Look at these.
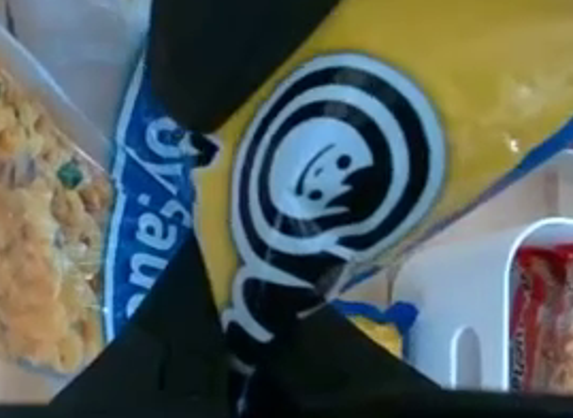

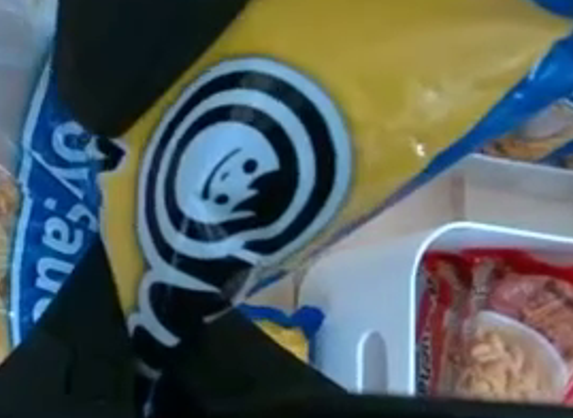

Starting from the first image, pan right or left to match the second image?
right
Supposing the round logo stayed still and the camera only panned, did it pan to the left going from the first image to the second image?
no
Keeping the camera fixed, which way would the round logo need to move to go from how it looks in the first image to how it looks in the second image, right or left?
left
